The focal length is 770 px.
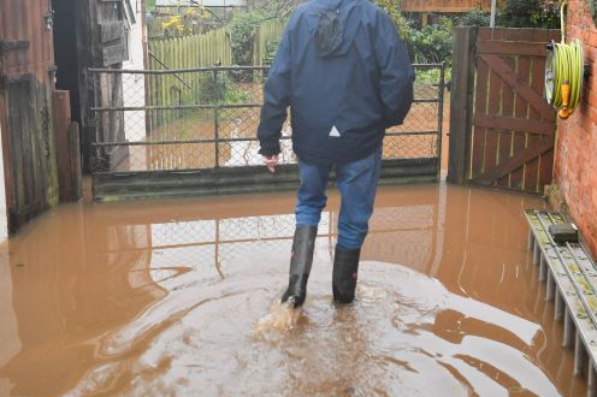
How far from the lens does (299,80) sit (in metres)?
4.68

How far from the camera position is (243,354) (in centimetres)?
427

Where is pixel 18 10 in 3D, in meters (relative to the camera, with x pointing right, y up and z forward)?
(-2.50, 1.68, 6.77)

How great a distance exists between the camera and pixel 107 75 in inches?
359

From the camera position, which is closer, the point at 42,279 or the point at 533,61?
the point at 42,279

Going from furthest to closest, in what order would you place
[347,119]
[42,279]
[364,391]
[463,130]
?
[463,130]
[42,279]
[347,119]
[364,391]

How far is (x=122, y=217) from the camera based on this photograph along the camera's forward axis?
722 centimetres

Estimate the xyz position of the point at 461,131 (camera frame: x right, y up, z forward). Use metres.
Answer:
(1.72, 0.71, 8.17)

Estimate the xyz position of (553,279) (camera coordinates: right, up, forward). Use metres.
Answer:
(1.64, -0.52, 5.07)

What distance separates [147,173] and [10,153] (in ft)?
4.90

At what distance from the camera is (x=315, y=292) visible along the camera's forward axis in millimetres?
5183

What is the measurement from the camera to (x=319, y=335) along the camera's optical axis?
177 inches

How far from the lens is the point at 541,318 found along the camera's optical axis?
493 centimetres

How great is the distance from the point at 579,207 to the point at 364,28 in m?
2.31

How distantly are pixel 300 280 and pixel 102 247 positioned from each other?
226 centimetres

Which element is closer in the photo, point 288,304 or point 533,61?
point 288,304

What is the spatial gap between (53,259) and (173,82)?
7.47 metres

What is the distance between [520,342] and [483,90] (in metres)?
3.95

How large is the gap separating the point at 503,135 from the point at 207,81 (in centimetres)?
719

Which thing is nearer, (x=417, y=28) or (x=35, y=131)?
(x=35, y=131)

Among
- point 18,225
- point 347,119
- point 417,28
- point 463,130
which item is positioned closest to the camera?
point 347,119

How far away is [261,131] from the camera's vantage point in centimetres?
487

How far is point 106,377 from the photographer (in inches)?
159
